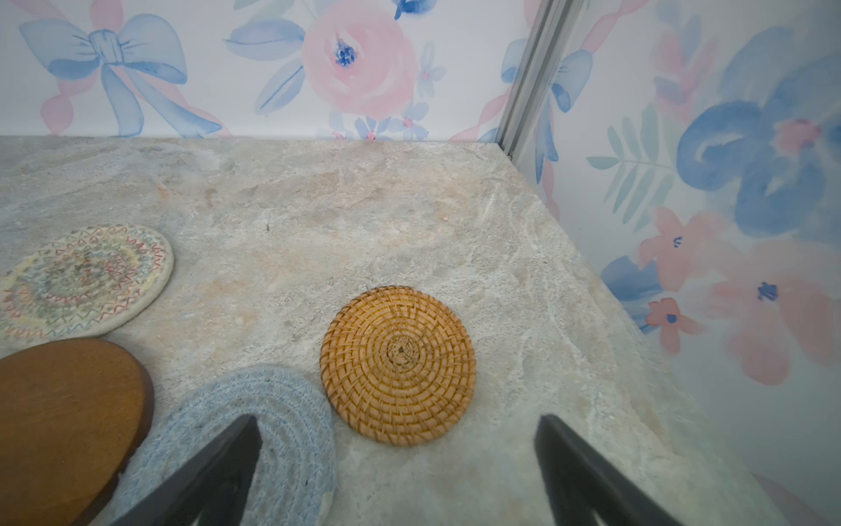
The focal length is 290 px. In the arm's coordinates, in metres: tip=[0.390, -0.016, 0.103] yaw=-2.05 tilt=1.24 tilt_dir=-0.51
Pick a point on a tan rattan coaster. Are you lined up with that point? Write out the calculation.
Tan rattan coaster: at (398, 360)
Where the gripper would land if lowered vertically: (377, 488)
Error right in the picture ≈ 0.010 m
Error up in the picture ≈ 0.067 m
Picture right, in the arm's axes = (cos(yaw), sin(yaw)) = (cos(-2.05), sin(-2.05)) = (-0.461, -0.887)
Picture up, in the arm's axes = (-sin(yaw), cos(yaw)) = (0.887, -0.461)
Move = error right × picture right + error up × picture up = 0.010 × (-0.461, -0.887) + 0.067 × (0.887, -0.461) = (0.055, -0.040) m
Target = tip + move = (0.390, -0.016) + (0.055, -0.040) = (0.445, -0.056) m
Distance to move = √(0.055² + (-0.040)²) = 0.068 m
Lined up (within 0.02 m)? 0.068 ≥ 0.02, so no
